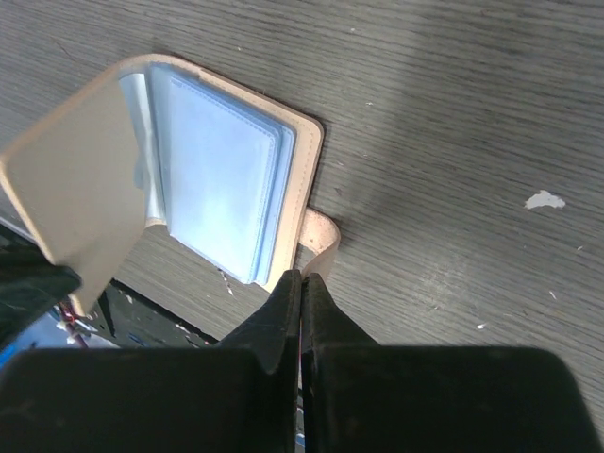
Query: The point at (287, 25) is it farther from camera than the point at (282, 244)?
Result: No.
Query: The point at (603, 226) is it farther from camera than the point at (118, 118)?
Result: No.
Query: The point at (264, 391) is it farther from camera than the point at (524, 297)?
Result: No.
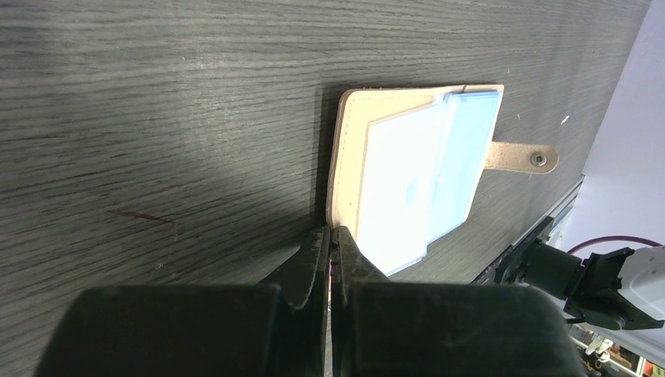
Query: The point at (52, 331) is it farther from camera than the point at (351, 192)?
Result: No.
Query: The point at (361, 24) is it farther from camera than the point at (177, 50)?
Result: Yes.
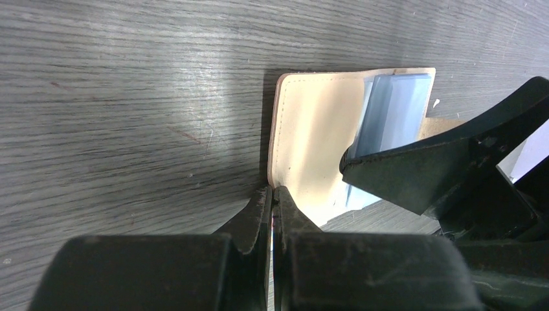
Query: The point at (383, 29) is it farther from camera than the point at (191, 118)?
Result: Yes.
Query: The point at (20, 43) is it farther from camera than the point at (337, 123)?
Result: No.
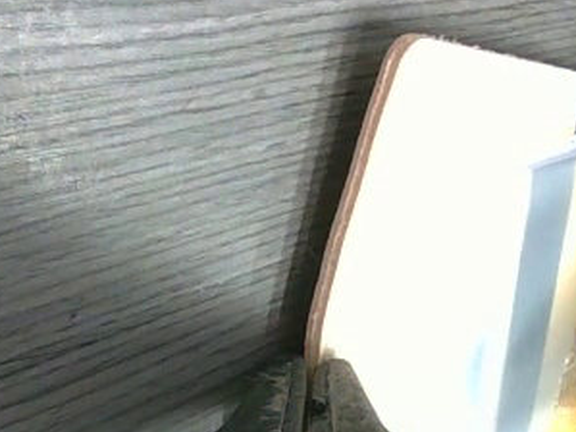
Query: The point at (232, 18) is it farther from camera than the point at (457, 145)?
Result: No.
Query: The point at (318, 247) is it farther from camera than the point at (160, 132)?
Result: Yes.
